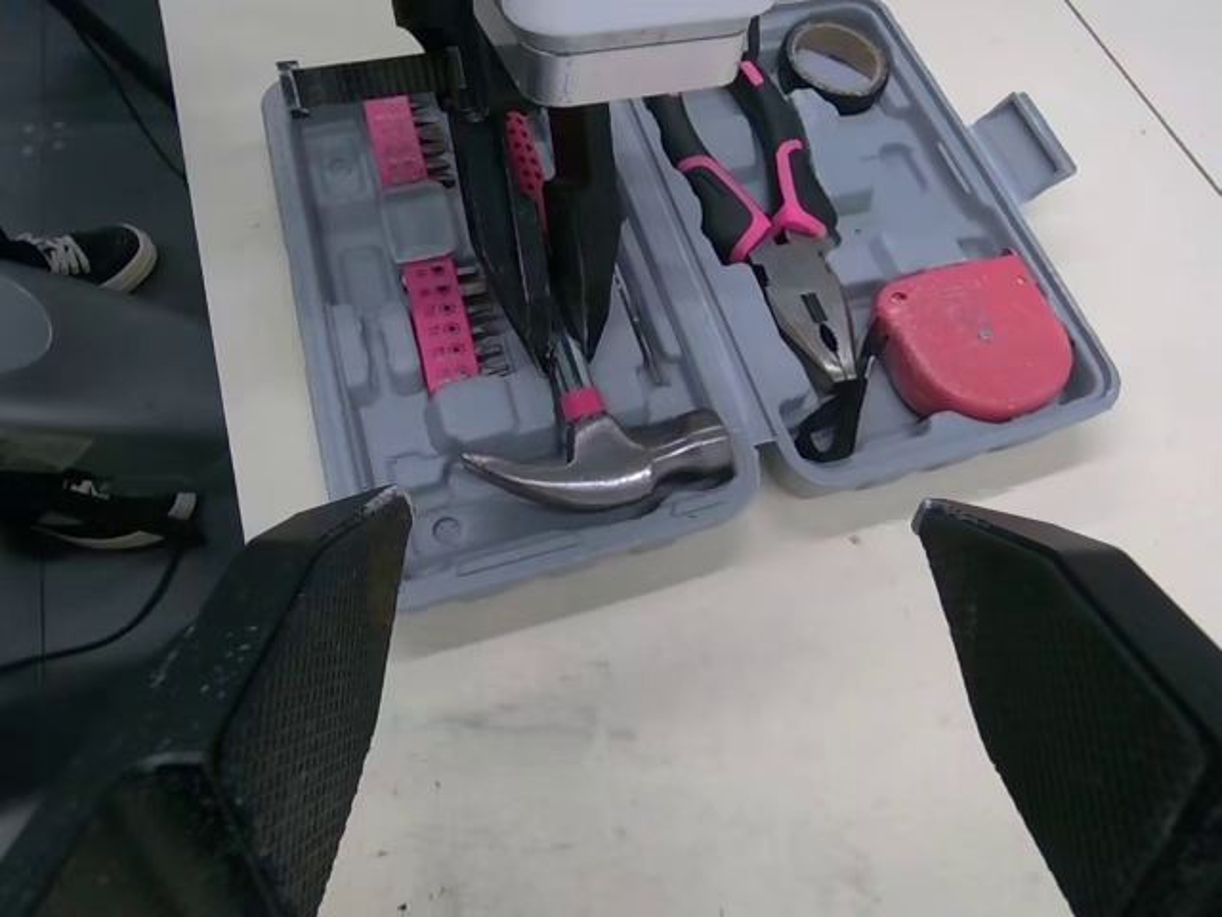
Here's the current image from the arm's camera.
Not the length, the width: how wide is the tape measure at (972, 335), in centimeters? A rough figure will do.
6 centimeters
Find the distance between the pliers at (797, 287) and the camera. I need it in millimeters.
247 millimeters
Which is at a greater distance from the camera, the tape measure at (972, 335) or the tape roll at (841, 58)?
the tape roll
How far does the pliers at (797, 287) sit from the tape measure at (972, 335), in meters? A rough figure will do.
0.06 meters
